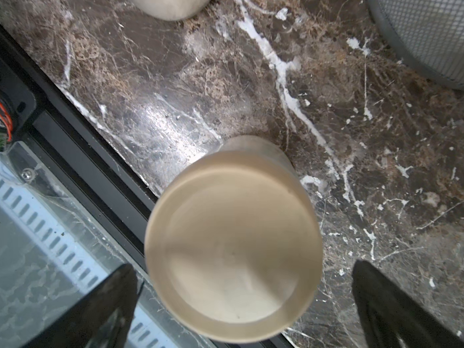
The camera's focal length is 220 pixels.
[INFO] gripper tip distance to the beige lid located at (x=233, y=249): 1 centimeter
